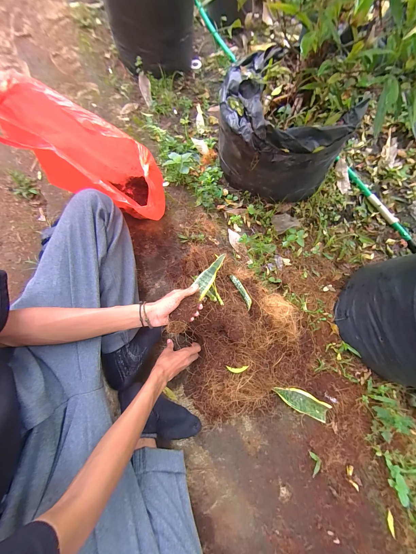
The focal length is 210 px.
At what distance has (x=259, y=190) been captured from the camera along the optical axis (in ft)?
2.25

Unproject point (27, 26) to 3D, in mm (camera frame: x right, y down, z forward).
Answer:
(-842, -1165, 965)

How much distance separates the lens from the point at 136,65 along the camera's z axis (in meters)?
0.82

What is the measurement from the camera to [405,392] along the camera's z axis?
0.58 metres

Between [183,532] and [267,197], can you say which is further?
[267,197]

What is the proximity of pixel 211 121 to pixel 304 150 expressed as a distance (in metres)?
0.49

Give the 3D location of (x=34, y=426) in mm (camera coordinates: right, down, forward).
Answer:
(-254, 219, 304)

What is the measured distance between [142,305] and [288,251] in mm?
499

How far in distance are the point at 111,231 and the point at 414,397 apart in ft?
2.99

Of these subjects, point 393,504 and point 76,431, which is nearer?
point 76,431

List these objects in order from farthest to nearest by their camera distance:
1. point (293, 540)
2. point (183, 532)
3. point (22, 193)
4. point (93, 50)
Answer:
1. point (93, 50)
2. point (22, 193)
3. point (293, 540)
4. point (183, 532)

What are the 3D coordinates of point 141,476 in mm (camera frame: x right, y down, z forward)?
(-122, 367, 382)

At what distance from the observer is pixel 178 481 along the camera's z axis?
424 millimetres

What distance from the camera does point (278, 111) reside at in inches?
22.18

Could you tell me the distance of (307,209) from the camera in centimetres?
73.1

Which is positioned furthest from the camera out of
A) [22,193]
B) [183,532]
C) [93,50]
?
[93,50]

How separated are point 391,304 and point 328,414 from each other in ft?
1.09

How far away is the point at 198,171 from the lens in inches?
29.50

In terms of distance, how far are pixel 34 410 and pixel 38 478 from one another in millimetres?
117

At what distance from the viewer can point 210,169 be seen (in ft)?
2.36

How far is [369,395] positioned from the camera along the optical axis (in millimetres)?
566

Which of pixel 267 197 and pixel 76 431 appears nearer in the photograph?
pixel 76 431

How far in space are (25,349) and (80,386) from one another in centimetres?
12.3
